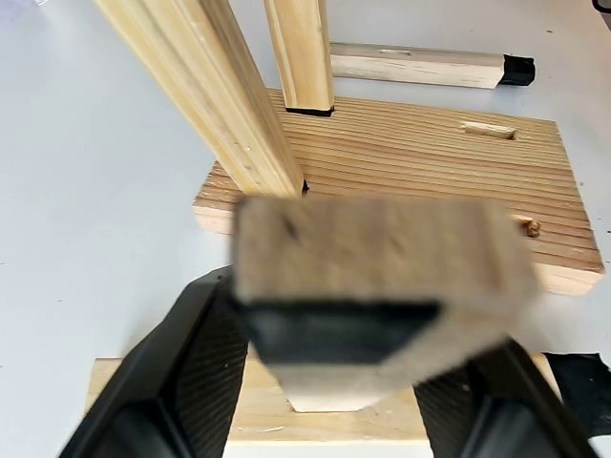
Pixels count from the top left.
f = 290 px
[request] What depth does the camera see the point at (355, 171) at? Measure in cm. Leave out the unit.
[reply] 19.2
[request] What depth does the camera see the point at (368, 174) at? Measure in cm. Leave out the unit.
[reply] 19.0
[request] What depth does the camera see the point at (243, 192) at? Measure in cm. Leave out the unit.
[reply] 17.2
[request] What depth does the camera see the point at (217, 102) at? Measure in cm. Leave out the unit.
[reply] 11.1
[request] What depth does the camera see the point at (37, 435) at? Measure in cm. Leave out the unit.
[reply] 13.1
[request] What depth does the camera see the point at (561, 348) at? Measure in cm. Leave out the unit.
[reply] 15.3
